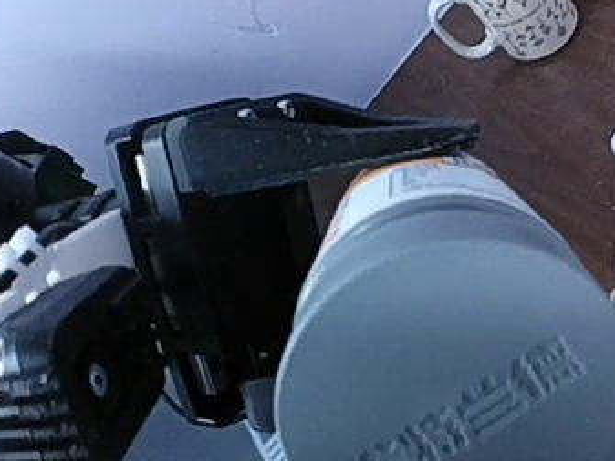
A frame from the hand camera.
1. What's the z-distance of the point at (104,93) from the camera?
66.3 cm
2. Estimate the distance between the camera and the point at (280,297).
21.0 cm
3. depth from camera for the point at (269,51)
71.7 cm
